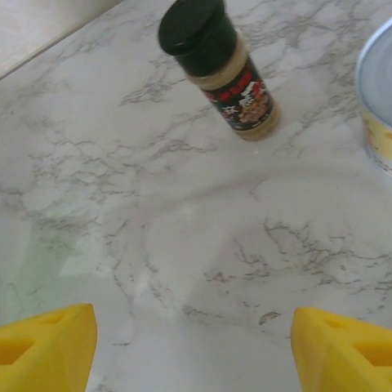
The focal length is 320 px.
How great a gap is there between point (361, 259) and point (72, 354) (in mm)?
166

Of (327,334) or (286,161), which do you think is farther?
(286,161)

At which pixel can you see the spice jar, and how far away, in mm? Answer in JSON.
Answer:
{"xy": [221, 69], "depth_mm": 181}

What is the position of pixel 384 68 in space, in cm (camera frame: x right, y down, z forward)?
(9.0, -6.1, 15.2)

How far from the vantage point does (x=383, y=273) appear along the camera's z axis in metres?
0.178

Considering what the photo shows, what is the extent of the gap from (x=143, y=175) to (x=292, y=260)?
0.505ft

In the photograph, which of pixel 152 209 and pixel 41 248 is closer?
pixel 152 209

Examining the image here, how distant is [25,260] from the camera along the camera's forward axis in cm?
34.1

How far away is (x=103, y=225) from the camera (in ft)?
0.981

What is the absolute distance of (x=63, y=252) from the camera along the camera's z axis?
1.033ft

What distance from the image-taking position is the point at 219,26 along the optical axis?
0.163 m

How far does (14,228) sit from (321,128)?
1.132ft

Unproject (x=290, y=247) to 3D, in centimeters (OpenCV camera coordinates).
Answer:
(6.1, 3.3, 20.8)

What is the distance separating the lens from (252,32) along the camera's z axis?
0.934 ft

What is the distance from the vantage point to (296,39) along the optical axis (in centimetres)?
25.9

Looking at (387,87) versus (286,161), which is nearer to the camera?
(387,87)

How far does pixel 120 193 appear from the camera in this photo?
301 mm

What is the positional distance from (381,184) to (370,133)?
41mm
